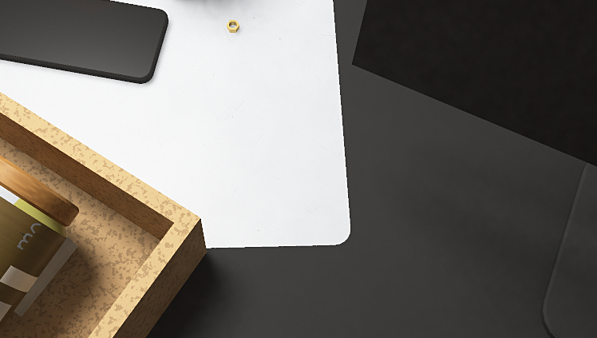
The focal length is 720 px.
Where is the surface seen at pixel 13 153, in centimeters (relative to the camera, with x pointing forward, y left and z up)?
(55.6, 22.1, 1.2)

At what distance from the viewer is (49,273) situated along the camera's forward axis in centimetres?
50.2

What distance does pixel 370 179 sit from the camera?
1.866 ft

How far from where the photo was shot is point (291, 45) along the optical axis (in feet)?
2.02

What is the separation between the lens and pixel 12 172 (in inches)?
16.96

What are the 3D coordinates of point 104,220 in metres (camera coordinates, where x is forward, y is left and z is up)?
(0.538, 0.146, -0.039)

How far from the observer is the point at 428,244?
0.55m

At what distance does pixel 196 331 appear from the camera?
0.51 m

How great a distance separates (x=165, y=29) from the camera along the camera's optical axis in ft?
1.99

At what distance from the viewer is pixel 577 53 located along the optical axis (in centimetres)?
37.5

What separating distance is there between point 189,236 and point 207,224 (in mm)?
76

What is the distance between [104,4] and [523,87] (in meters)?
0.36

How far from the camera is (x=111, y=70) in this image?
1.917ft

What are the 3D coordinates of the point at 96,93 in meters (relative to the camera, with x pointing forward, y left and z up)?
(0.584, 0.165, 0.061)

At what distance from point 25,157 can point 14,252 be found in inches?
5.69

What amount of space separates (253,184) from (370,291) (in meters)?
0.12

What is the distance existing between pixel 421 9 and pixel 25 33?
355 mm

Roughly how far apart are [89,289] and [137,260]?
39mm
